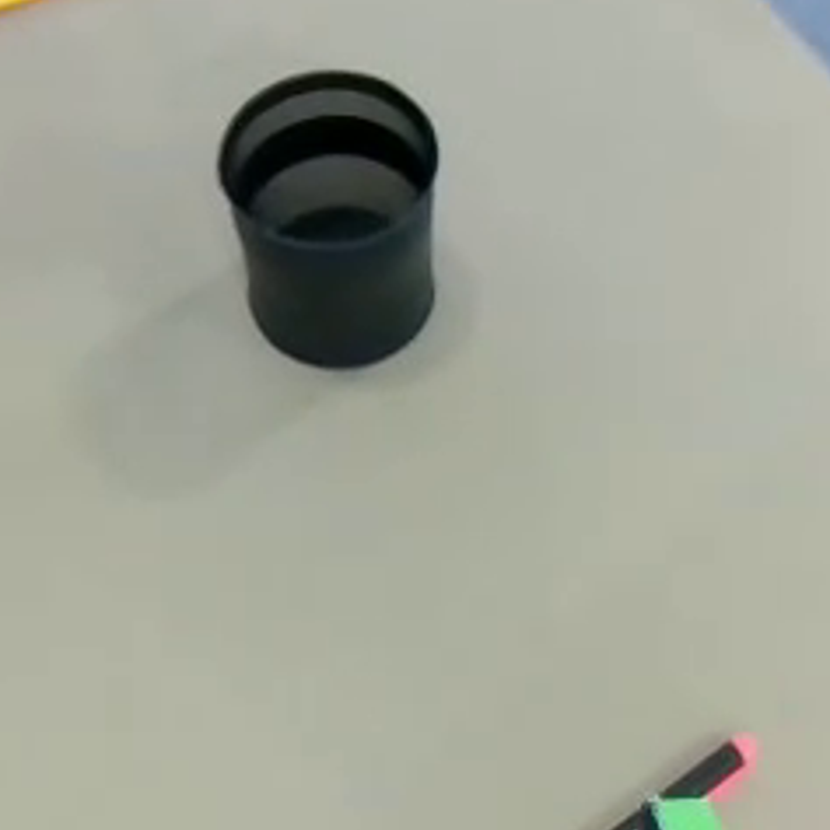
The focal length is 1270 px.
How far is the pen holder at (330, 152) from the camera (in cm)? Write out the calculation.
True size: about 12.0 cm
Edges: (327, 75), (327, 365)
Size in the image = 365 - 75 = 290 px
Depth = focal length * true size / size in the image = 1270 * 12.0 / 290 = 52.6 cm
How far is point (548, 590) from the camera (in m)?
0.494
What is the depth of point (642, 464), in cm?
51.0
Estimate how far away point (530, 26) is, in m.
0.600
